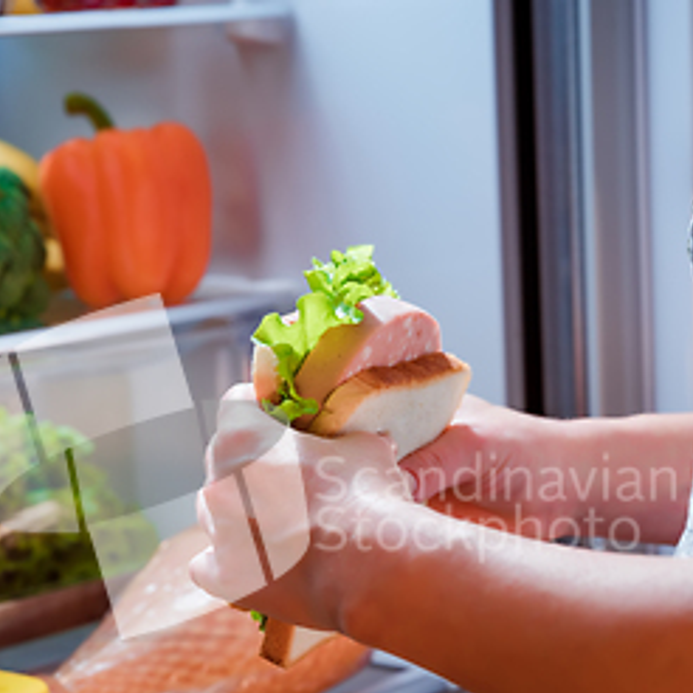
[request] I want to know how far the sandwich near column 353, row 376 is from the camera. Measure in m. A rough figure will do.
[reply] 0.79
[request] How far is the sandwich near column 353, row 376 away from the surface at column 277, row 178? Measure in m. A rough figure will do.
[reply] 0.43
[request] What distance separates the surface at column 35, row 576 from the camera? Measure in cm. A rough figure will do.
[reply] 114
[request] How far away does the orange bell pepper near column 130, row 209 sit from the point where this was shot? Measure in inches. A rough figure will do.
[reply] 45
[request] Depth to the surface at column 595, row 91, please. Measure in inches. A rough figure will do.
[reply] 41
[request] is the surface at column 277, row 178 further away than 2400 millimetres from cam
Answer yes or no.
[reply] No.
